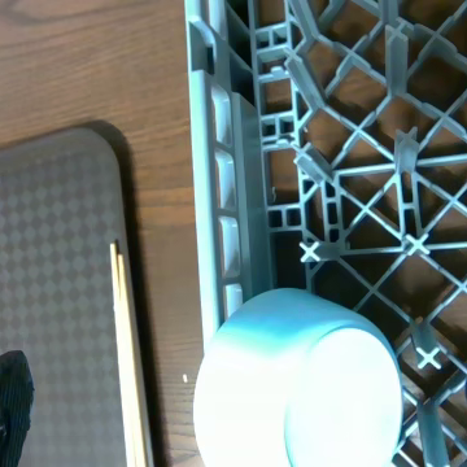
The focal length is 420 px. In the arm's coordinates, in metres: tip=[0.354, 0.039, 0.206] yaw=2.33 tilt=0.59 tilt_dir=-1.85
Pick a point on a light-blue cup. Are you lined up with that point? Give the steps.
Light-blue cup: pixel (299, 402)
Spot straight below the gripper: (331, 320)
Error right in the image: about -0.012 m
Error up in the image: about -0.036 m
Image right, in the arm's axes = (cos(yaw), sin(yaw)) = (cos(2.33), sin(2.33)) = (-0.688, 0.725)
Image up, in the arm's axes = (-sin(yaw), cos(yaw)) = (-0.725, -0.688)
Move = error right * image right + error up * image up = -0.012 * (-0.688, 0.725) + (-0.036) * (-0.725, -0.688) = (0.034, 0.016) m
New position = tip + move = (0.354, 0.039) + (0.034, 0.016) = (0.388, 0.055) m
Distance to move = sqrt(0.034^2 + 0.016^2) = 0.038 m
Lined up (within 0.02 m)? 0.038 >= 0.02, so no
